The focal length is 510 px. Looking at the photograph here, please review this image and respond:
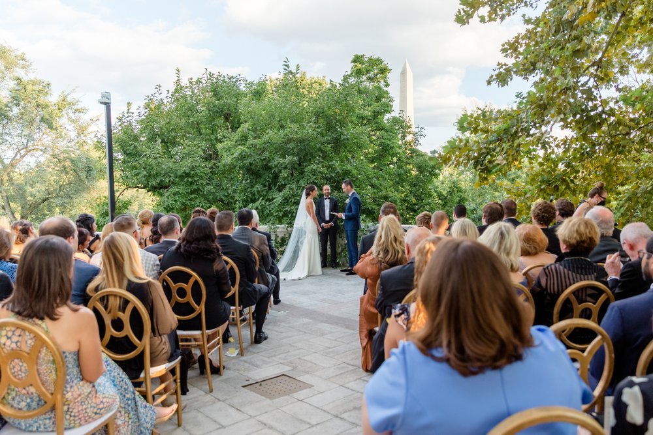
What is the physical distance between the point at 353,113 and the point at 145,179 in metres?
6.02

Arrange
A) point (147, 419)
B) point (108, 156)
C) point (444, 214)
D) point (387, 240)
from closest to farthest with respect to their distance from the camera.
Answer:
point (147, 419), point (387, 240), point (444, 214), point (108, 156)

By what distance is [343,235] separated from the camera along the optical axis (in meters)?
10.8

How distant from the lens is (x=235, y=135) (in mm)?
12203

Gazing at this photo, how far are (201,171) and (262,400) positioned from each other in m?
10.4

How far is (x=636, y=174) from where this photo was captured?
7.05 m

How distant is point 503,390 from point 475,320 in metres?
0.19

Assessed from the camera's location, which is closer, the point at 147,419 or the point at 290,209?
the point at 147,419

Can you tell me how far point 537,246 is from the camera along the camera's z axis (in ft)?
13.3

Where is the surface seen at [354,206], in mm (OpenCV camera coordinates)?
(542, -217, 9922)

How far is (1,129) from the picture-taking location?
22.3 meters

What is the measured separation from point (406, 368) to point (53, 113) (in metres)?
25.6

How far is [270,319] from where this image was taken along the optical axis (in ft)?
21.2

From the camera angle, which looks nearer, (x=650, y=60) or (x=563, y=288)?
(x=563, y=288)

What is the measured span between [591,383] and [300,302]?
530 centimetres

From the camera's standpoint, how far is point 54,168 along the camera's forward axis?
23344mm

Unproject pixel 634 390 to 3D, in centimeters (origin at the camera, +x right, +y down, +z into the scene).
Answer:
(85, 48, 140)

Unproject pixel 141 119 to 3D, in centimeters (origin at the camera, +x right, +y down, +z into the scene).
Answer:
(-548, -290, 1503)

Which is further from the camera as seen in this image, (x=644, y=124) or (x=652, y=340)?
(x=644, y=124)

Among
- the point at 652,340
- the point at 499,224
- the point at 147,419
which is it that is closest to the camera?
the point at 652,340

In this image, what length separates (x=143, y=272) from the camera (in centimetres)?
327

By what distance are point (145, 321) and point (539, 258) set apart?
2952 millimetres

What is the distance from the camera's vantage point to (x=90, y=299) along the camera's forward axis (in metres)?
3.18
